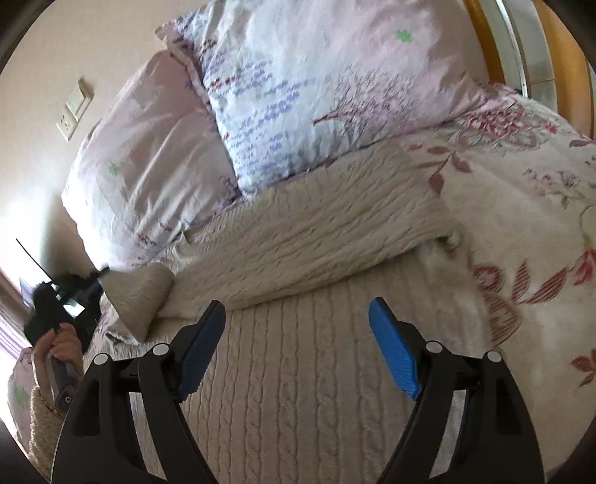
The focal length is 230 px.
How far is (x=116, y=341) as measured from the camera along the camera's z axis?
0.890 feet

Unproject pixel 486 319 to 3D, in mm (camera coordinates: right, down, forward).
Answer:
(99, 41, 84)

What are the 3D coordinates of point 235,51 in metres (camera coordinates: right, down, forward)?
(-0.090, -0.276, 0.236)

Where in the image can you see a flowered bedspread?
(522,209)

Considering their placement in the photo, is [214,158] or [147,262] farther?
[147,262]

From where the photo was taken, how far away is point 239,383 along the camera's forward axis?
0.143 metres

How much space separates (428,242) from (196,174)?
337mm

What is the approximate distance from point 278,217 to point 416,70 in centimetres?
25.0

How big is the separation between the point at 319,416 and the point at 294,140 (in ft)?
0.929

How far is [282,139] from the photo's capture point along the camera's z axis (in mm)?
272

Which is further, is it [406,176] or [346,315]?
[406,176]

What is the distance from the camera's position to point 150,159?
12.05 inches

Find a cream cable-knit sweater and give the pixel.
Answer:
(306, 372)

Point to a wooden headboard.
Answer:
(559, 56)

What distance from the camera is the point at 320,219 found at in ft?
0.716

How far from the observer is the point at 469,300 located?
0.095m

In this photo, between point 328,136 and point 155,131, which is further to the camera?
point 155,131

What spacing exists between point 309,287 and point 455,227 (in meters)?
0.116

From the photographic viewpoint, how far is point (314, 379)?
0.120 m

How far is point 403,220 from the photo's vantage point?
153 mm
